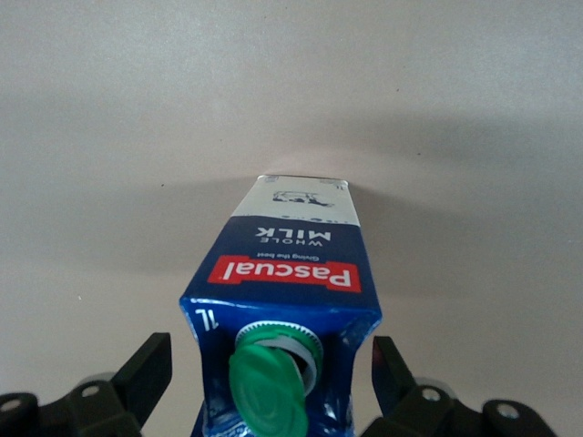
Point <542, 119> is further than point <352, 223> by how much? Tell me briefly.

Around 70 millimetres deeper.

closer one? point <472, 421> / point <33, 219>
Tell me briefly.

Point <472, 421>, by the look of it.

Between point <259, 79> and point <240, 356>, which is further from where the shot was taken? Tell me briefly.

point <259, 79>

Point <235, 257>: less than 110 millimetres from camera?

no

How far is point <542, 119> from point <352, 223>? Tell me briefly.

It's about 191 millimetres.

